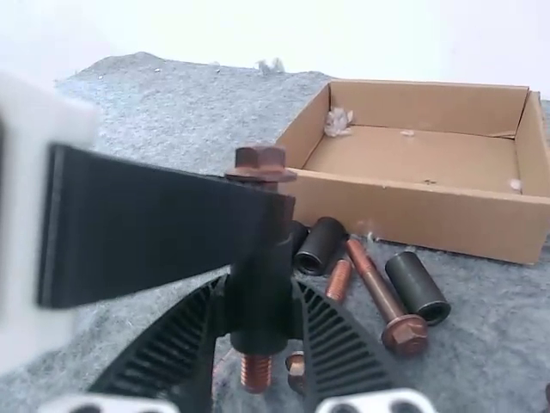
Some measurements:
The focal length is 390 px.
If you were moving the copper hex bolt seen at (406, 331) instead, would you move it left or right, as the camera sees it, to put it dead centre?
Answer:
Left.
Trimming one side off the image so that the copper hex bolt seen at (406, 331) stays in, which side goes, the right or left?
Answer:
Left.
